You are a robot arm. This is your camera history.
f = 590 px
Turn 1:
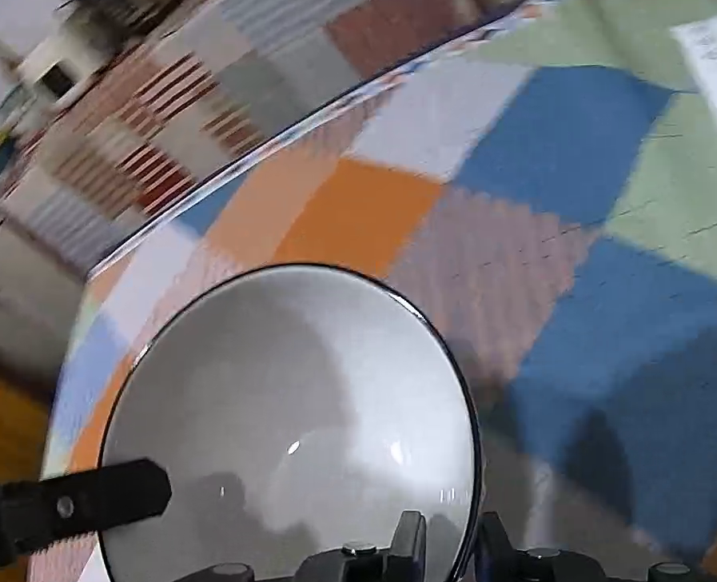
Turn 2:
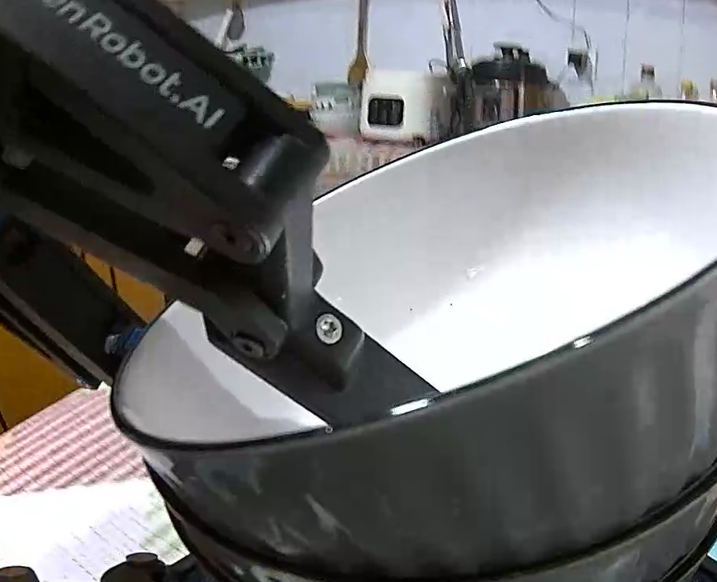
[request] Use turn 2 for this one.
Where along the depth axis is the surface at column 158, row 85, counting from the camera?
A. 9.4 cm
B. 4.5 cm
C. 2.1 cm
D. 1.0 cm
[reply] A.
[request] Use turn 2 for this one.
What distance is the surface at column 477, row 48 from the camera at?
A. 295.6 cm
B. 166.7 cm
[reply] B.
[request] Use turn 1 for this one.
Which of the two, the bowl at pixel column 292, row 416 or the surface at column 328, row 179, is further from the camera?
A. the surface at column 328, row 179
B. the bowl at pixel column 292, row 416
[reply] A.
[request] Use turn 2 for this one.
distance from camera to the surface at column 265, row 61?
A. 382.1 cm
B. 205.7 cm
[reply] B.
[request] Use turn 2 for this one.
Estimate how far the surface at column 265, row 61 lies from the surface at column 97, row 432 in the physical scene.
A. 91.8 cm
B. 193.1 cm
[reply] B.
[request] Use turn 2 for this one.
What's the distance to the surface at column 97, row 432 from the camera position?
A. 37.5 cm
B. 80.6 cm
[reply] A.
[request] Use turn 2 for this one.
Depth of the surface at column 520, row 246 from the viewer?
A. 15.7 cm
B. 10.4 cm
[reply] A.
